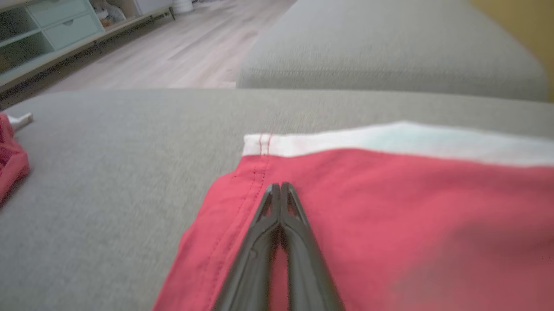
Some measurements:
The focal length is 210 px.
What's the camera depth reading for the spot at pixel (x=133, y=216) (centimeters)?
Roughly 13.6 cm.
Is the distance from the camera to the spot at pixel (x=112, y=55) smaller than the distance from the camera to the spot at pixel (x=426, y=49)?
No.
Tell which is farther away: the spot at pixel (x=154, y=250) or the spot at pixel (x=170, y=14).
The spot at pixel (x=170, y=14).
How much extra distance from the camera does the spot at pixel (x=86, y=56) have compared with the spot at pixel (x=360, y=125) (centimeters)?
Roughly 161.7 cm.
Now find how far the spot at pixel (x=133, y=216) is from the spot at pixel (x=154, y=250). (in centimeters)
Roughly 3.3 cm.
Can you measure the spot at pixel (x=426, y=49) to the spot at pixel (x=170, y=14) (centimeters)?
Roughly 320.3 cm.
